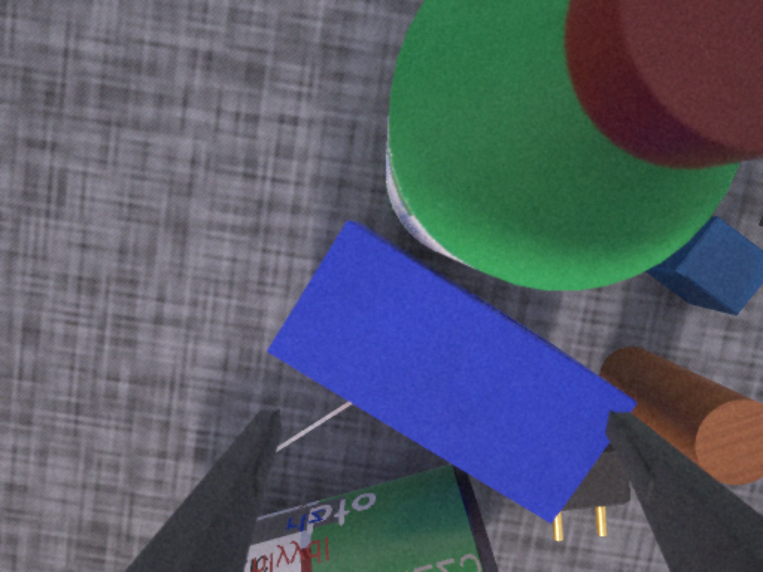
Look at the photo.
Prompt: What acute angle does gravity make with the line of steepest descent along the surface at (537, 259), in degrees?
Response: 32 deg

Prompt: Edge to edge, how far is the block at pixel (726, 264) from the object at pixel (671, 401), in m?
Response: 0.026 meters

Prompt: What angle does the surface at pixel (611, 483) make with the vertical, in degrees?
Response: 90 deg

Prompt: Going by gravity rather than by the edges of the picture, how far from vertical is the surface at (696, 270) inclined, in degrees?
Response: 89 deg

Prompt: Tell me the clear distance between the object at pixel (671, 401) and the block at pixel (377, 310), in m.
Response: 0.026 meters

